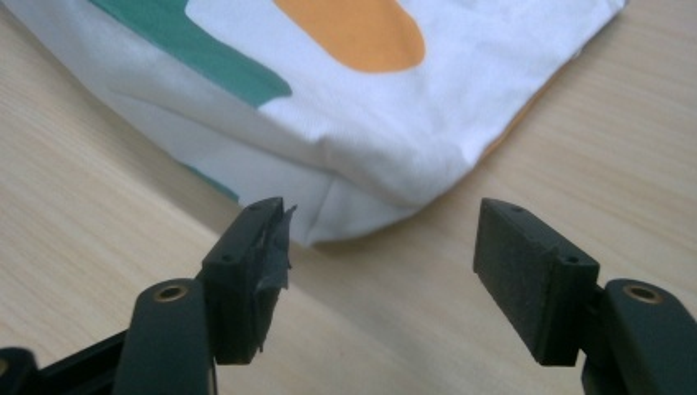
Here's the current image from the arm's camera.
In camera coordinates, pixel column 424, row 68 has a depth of 23 centimetres.
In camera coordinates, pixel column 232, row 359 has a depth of 7 centimetres.
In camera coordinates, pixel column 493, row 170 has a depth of 22 centimetres.
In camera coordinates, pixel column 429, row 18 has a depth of 26 centimetres.
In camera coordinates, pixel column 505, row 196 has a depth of 21 centimetres.
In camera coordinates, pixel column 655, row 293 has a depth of 7 centimetres.
